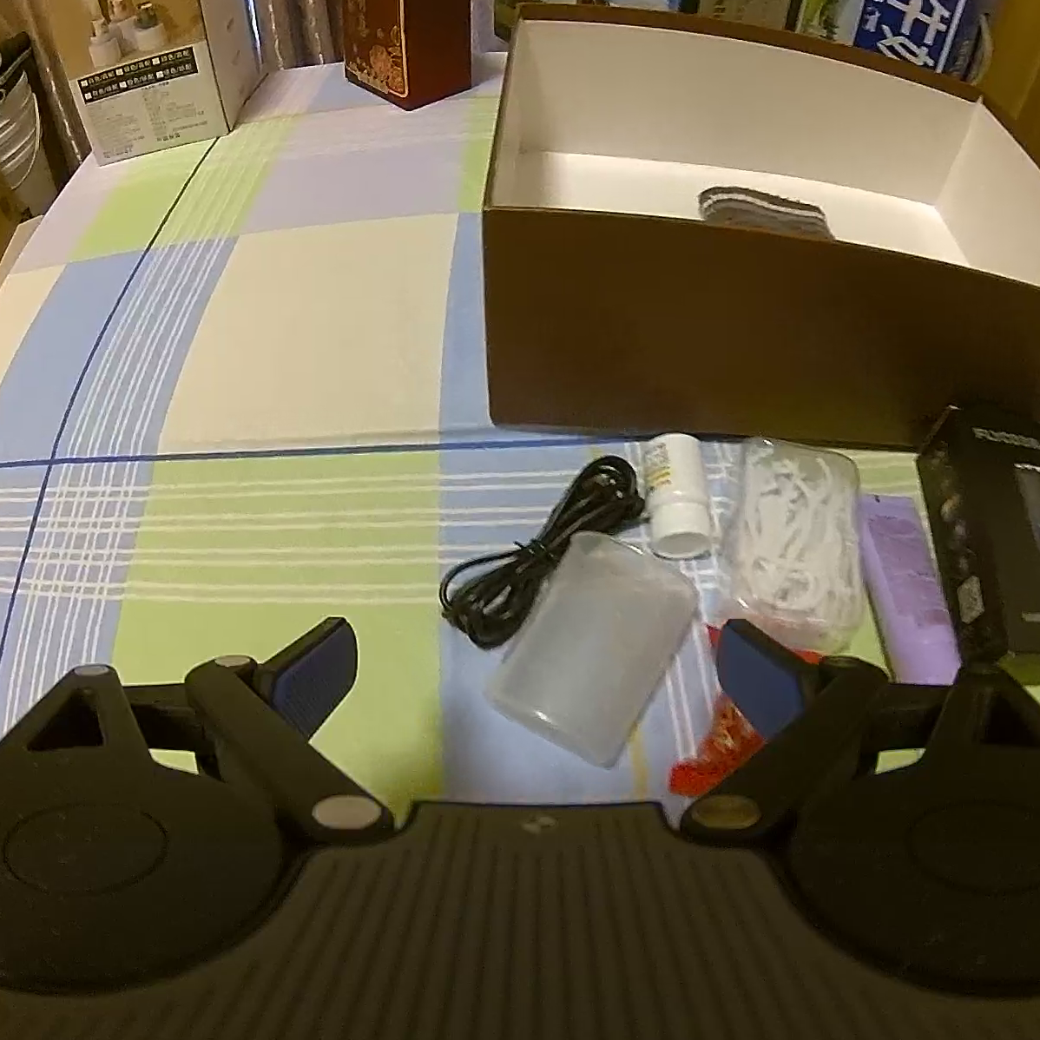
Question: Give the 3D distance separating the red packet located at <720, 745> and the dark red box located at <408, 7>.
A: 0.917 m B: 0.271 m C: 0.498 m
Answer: C

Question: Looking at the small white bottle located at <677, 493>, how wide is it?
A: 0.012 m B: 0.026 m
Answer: B

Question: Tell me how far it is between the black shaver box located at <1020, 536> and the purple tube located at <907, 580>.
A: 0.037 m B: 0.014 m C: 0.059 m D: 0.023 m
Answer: C

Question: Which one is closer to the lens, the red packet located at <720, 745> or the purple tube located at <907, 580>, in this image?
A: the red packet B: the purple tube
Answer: A

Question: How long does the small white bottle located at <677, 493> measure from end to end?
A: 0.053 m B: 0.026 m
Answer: A

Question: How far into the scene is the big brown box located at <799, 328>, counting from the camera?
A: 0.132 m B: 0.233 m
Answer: B

